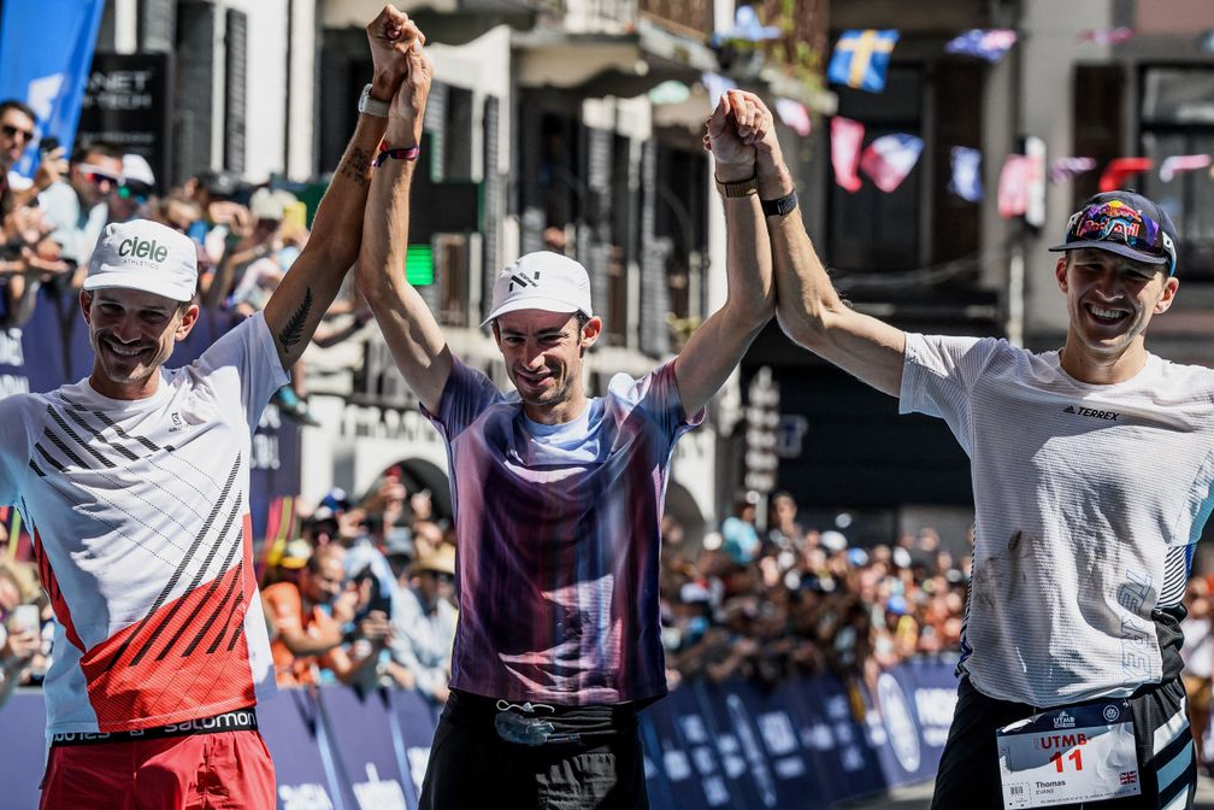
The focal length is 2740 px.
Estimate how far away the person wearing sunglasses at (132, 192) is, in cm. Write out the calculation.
Endpoints: (139, 154), (121, 222)
Physical size ≈ 34.1 cm
Apparent size = √((139 - 121)² + (222 - 154)²) = 70 px
Distance from the camera = focal length × physical size / apparent size = 2740 × 34.1 / 70 = 1334.8 cm
